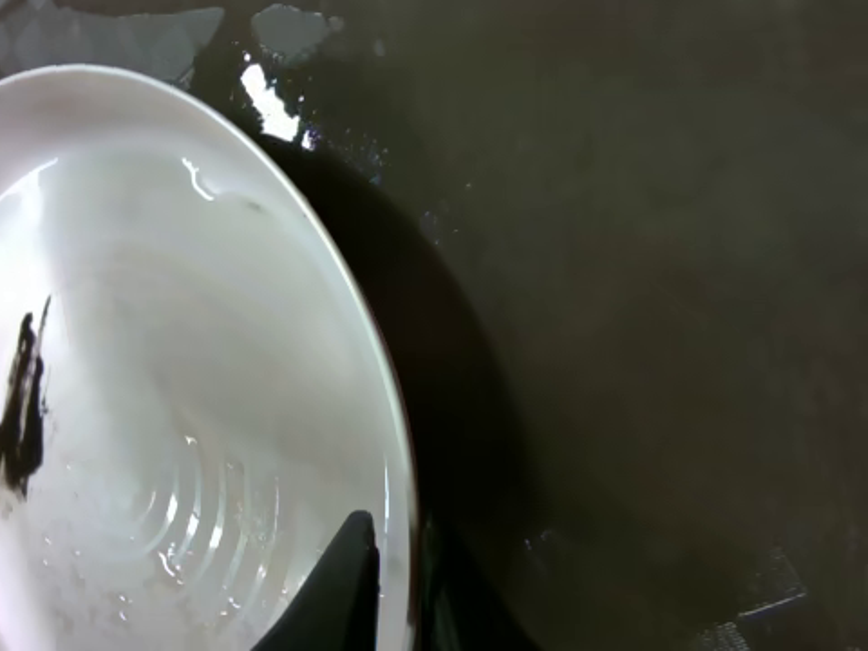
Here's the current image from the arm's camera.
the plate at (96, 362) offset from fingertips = 2.9 inches to the left, 0.1 inches up, 2.1 inches forward
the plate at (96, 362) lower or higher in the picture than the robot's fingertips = higher
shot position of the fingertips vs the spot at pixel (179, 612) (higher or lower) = higher
